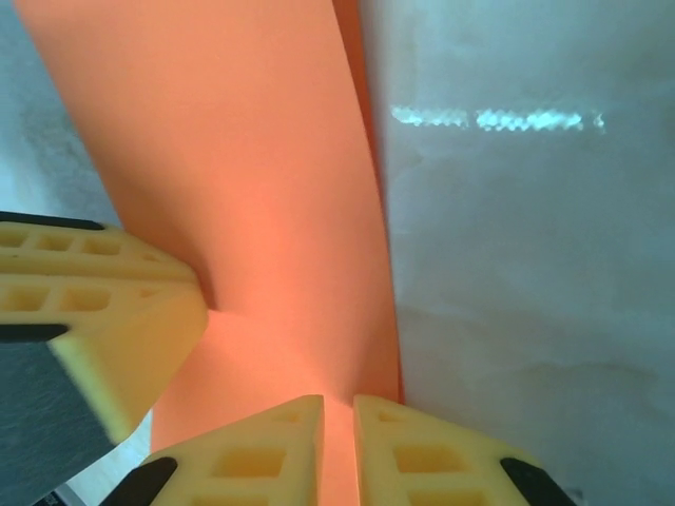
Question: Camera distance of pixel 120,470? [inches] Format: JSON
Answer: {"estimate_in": 9.3}

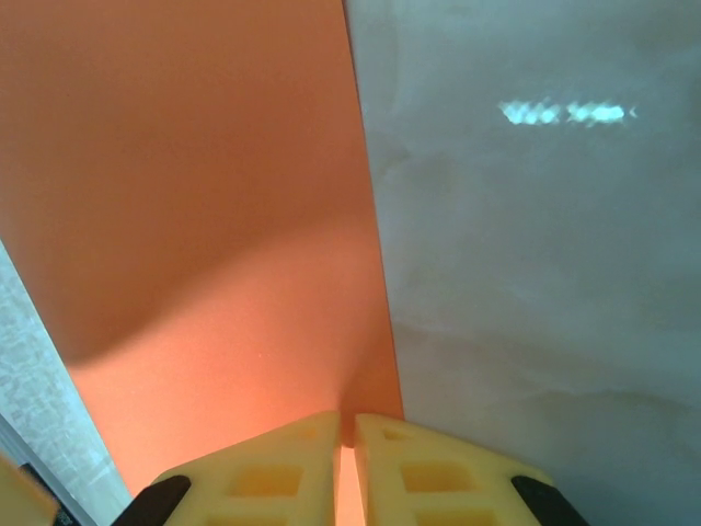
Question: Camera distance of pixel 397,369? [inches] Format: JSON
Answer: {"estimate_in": 3.1}

